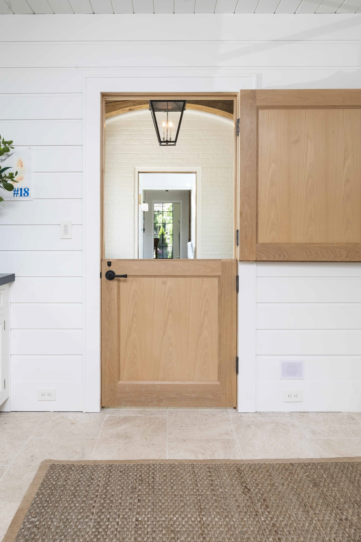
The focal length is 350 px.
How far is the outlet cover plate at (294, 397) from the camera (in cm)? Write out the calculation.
Endpoints: (283, 396), (302, 396)
True span ≈ 13.0 cm
Span in pixels = 302 − 283 = 19 px
Distance from the camera = focal length × true span ÷ span in pixels = 350 × 13.0 ÷ 19 = 239.5 cm
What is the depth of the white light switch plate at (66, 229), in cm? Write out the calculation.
Endpoints: (66, 220), (66, 238)
True span ≈ 12.3 cm
Span in pixels = 238 − 220 = 18 px
Distance from the camera = focal length × true span ÷ span in pixels = 350 × 12.3 ÷ 18 = 239.2 cm
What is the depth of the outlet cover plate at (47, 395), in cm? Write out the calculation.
Endpoints: (37, 395), (55, 395)
True span ≈ 12.2 cm
Span in pixels = 55 − 37 = 18 px
Distance from the camera = focal length × true span ÷ span in pixels = 350 × 12.2 ÷ 18 = 237.2 cm
